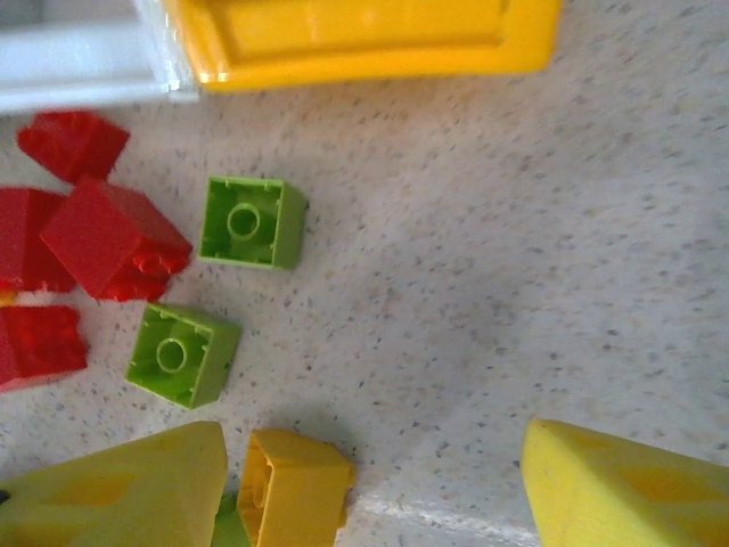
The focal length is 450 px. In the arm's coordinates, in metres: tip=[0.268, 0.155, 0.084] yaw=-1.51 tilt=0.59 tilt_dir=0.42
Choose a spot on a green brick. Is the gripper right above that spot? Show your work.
Green brick: pixel (183, 356)
Spot straight below the gripper: (418, 387)
Error right in the image ~ -0.088 m
Error up in the image ~ 0.011 m
Image right, in the arm's axes = (cos(yaw), sin(yaw)) = (cos(-1.51), sin(-1.51)) = (0.061, -0.998)
Image up, in the arm's axes = (-sin(yaw), cos(yaw)) = (0.998, 0.061)
Move = error right * image right + error up * image up = -0.088 * (0.061, -0.998) + 0.011 * (0.998, 0.061) = (0.006, 0.088) m
New position = tip + move = (0.268, 0.155) + (0.006, 0.088) = (0.274, 0.243) m
Length of the move = sqrt(0.006**2 + 0.088**2) = 0.088 m
Lined up (within 0.02 m)? 0.088 >= 0.02, so no
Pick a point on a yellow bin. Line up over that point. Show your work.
Yellow bin: pixel (244, 45)
Spot straight below the gripper: (418, 387)
Error right in the image ~ -0.050 m
Error up in the image ~ 0.116 m
Image right, in the arm's axes = (cos(yaw), sin(yaw)) = (cos(-1.51), sin(-1.51)) = (0.061, -0.998)
Image up, in the arm's axes = (-sin(yaw), cos(yaw)) = (0.998, 0.061)
Move = error right * image right + error up * image up = -0.050 * (0.061, -0.998) + 0.116 * (0.998, 0.061) = (0.113, 0.057) m
New position = tip + move = (0.268, 0.155) + (0.113, 0.057) = (0.381, 0.212) m
Length of the move = sqrt(0.113**2 + 0.057**2) = 0.127 m
Lined up to begin with (within 0.02 m)? 0.127 >= 0.02, so no
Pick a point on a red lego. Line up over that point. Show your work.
Red lego: pixel (74, 143)
Spot straight below the gripper: (418, 387)
Error right in the image ~ -0.141 m
Error up in the image ~ 0.101 m
Image right, in the arm's axes = (cos(yaw), sin(yaw)) = (cos(-1.51), sin(-1.51)) = (0.061, -0.998)
Image up, in the arm's axes = (-sin(yaw), cos(yaw)) = (0.998, 0.061)
Move = error right * image right + error up * image up = -0.141 * (0.061, -0.998) + 0.101 * (0.998, 0.061) = (0.092, 0.147) m
New position = tip + move = (0.268, 0.155) + (0.092, 0.147) = (0.360, 0.302) m
Length of the move = sqrt(0.092**2 + 0.147**2) = 0.173 m
Lined up to begin with (within 0.02 m)? 0.173 >= 0.02, so no
